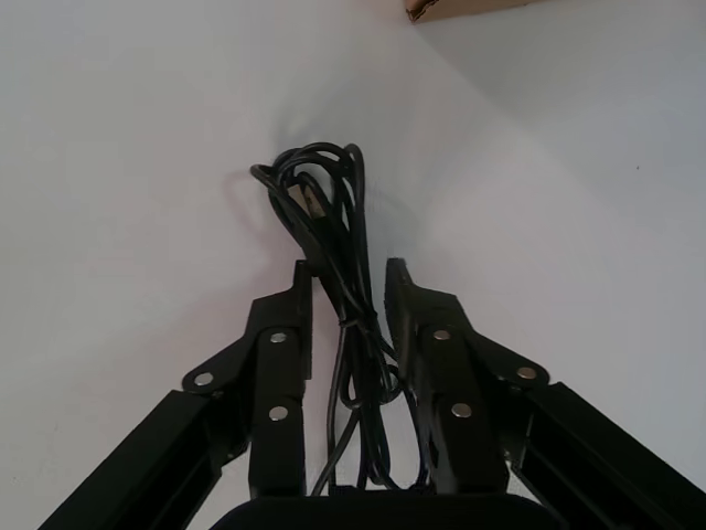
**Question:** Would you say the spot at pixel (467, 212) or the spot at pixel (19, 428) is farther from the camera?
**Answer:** the spot at pixel (467, 212)

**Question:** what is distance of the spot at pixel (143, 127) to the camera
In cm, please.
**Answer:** 17 centimeters

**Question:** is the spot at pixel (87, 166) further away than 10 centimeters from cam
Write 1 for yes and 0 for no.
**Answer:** 1

